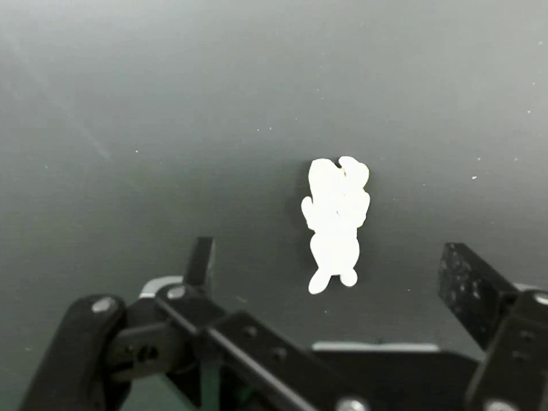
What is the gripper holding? Nothing
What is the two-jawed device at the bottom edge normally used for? Gripping and picking up objects
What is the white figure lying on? A dark grey surface
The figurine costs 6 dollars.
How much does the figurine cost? 6 dollars
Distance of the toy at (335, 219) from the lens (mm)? 296 millimeters
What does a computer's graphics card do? It processes and renders images for display on a screen.
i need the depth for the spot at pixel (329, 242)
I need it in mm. 299 millimeters
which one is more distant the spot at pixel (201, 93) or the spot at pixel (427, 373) the spot at pixel (201, 93)
